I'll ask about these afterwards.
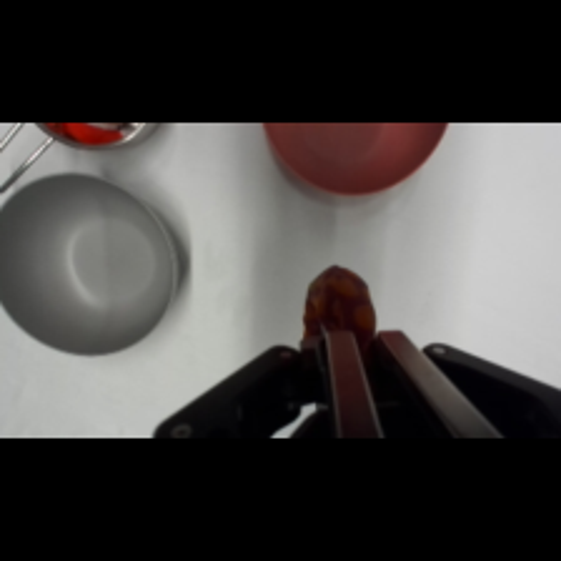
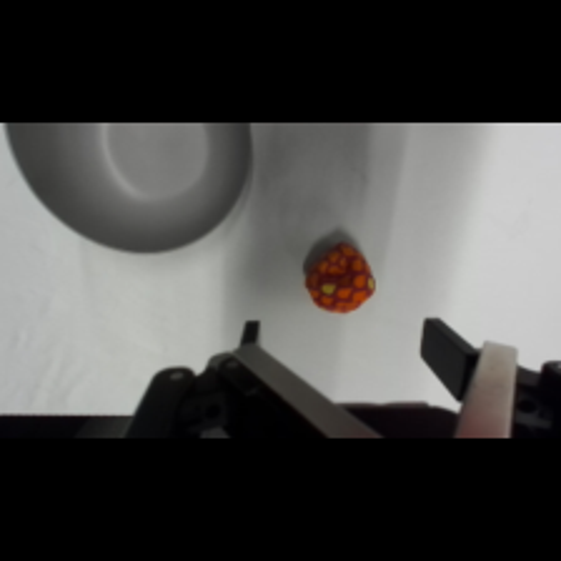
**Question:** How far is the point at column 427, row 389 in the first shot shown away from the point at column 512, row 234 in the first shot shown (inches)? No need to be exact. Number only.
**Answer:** 15

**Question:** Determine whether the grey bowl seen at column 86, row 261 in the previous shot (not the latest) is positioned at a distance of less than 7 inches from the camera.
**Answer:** No.

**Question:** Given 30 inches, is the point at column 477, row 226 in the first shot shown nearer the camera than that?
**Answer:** Yes.

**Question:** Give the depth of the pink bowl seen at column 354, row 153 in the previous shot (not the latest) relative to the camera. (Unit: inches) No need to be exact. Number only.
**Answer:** 13

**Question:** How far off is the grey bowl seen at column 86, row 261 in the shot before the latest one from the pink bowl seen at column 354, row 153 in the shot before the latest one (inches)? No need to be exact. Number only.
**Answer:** 13

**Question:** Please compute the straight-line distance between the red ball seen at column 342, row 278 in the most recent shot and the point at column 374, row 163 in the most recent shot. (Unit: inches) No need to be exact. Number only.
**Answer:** 5

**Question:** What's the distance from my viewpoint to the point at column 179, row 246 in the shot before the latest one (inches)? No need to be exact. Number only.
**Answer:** 14

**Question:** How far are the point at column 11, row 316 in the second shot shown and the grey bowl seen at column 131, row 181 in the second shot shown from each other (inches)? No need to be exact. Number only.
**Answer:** 8

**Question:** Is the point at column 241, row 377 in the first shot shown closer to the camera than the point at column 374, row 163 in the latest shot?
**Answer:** Yes.

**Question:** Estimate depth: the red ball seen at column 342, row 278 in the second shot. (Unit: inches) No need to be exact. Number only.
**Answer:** 11

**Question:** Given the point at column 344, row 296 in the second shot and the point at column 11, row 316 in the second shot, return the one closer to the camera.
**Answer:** point at column 344, row 296 in the second shot

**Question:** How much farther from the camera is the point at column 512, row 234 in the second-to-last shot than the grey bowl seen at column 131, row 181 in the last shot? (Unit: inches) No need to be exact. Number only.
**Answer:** 3

